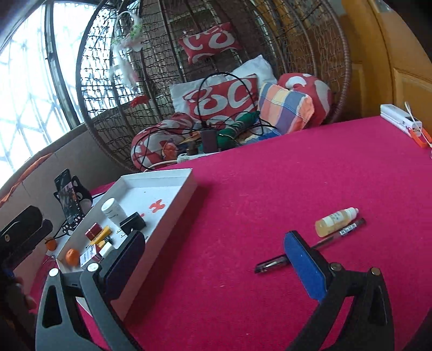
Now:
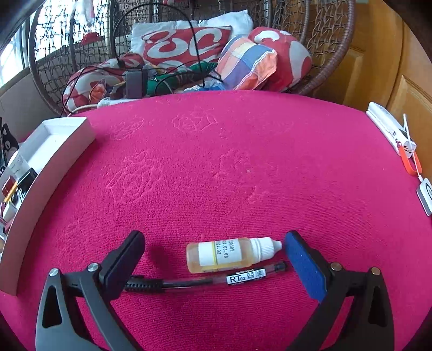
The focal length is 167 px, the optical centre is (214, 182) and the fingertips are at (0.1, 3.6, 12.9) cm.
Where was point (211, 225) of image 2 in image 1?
[320, 214]
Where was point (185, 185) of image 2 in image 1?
[294, 199]
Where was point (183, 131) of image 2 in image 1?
[273, 168]
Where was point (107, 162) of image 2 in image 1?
[223, 199]
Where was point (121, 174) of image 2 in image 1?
[245, 203]
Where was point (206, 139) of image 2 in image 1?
[291, 170]
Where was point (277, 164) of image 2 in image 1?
[340, 173]
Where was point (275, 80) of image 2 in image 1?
[314, 117]
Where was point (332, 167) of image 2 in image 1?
[371, 165]
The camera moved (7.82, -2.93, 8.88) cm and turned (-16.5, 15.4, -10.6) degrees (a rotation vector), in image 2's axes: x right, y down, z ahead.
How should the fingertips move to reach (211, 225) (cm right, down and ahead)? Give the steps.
In image 1: (320, 214)
Lens distortion: too large to triangulate
Depth by eye ≈ 12.2 cm
Right of the camera = (x - centre x) * depth / focal length = (211 - 214) * 12.2 / 167 = -0.2 cm
Down from the camera = (y - centre y) * depth / focal length = (225 - 182) * 12.2 / 167 = 3.1 cm
Offset = (right, down, depth) - fingertips = (-0.2, 3.1, 12.2) - (0.1, 3.6, 12.9) = (-0.3, -0.5, -0.7) cm
Between the fingers? yes
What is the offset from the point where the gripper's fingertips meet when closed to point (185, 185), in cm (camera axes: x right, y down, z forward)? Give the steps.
In image 1: (294, 199)
Lens distortion: too large to triangulate
Depth by eye ≈ 14.6 cm
Right of the camera = (x - centre x) * depth / focal length = (185 - 214) * 14.6 / 167 = -2.5 cm
Down from the camera = (y - centre y) * depth / focal length = (185 - 182) * 14.6 / 167 = 0.3 cm
Offset = (right, down, depth) - fingertips = (-2.5, 0.3, 14.6) - (0.1, 3.6, 12.9) = (-2.6, -3.3, 1.7) cm
Between the fingers? no
